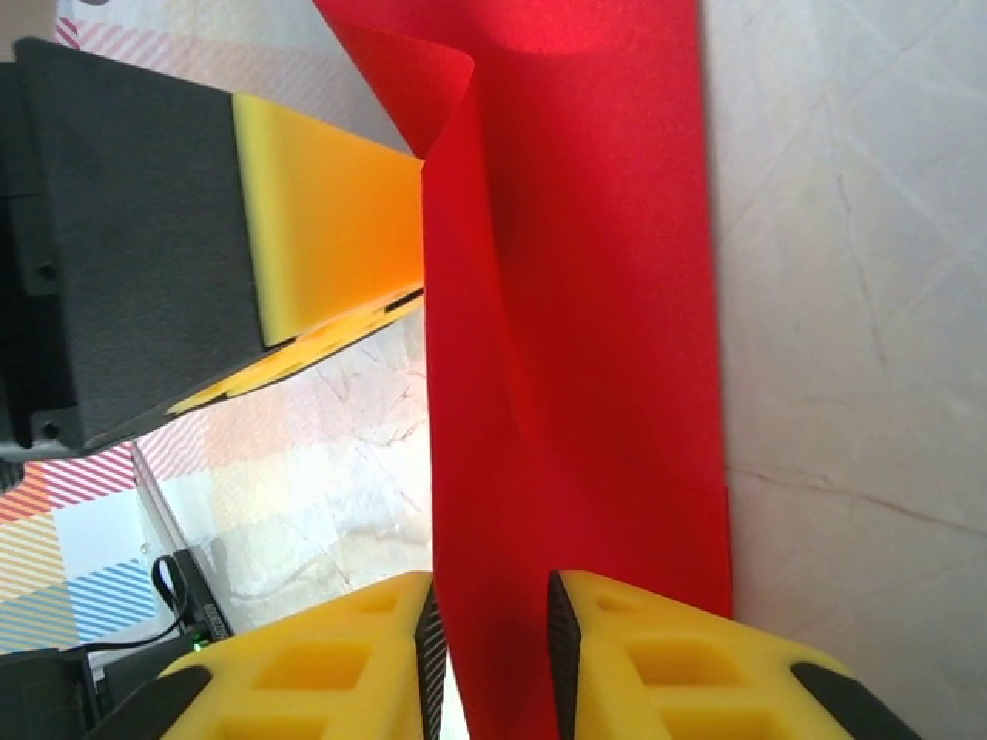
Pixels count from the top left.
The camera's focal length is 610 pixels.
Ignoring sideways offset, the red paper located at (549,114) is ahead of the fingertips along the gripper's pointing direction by 3.5 centimeters.
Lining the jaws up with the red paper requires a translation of 0.8 centimeters right and 6.7 centimeters up.
